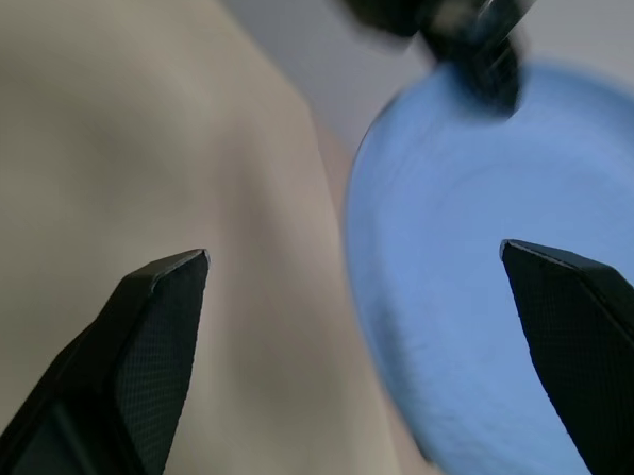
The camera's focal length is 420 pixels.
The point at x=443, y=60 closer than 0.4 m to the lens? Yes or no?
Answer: Yes
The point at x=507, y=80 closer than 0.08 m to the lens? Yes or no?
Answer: No
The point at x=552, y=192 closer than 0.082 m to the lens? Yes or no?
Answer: No
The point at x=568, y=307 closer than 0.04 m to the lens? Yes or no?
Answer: No
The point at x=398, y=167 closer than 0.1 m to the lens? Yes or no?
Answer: No
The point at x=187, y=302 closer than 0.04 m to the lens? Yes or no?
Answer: No
